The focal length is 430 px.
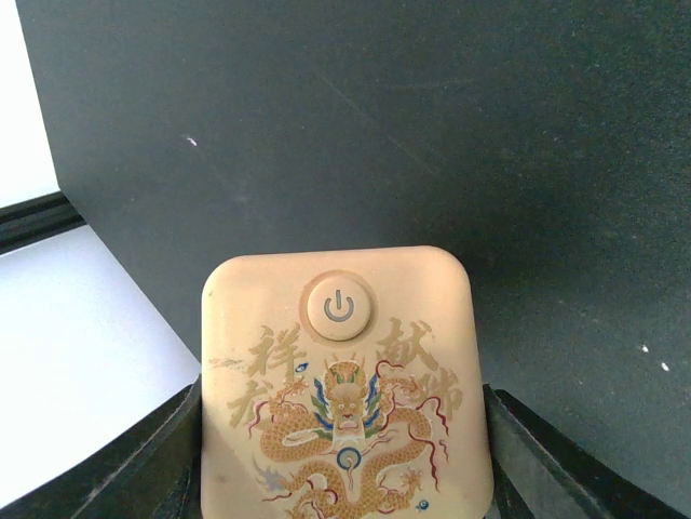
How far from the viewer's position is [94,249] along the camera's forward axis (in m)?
0.383

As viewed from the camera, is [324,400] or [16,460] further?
[16,460]

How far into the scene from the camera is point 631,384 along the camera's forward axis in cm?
10.5

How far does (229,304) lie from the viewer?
0.084m

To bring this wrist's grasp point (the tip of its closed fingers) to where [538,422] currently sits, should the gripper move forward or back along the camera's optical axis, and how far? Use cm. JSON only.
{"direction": "back", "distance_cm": 2.1}

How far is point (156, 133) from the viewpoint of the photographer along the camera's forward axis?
21.3 centimetres

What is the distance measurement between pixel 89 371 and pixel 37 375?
36mm

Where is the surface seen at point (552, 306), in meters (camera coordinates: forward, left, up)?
(0.110, -0.054, -0.011)

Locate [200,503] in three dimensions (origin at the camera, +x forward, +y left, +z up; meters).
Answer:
(0.087, 0.030, -0.050)

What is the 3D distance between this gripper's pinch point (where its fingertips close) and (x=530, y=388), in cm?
6.3

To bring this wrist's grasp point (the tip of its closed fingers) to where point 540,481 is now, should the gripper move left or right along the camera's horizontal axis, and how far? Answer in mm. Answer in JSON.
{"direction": "right", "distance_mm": 31}

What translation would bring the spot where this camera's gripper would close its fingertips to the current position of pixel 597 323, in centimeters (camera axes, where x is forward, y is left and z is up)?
(0.8, -6.1, 1.8)

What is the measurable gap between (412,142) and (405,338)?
5.8cm

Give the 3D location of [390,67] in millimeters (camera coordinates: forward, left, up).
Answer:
(110, -11, 51)

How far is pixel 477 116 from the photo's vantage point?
0.101 metres

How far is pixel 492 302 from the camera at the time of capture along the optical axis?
0.121 meters

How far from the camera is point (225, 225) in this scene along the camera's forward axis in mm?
207

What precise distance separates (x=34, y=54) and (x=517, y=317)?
341mm

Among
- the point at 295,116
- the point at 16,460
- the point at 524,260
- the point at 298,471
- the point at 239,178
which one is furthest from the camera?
the point at 16,460

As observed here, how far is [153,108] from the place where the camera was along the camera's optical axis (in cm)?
20.3

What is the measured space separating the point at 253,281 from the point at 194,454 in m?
0.037

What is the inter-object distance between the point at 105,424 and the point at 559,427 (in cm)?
32.7

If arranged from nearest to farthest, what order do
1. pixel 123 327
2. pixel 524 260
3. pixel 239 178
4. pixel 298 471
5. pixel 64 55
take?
pixel 298 471
pixel 524 260
pixel 239 178
pixel 64 55
pixel 123 327

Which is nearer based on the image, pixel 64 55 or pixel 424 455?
pixel 424 455

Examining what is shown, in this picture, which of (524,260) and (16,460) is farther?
(16,460)

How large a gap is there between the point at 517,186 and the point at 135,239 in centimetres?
27.8

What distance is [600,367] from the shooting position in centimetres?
10.8
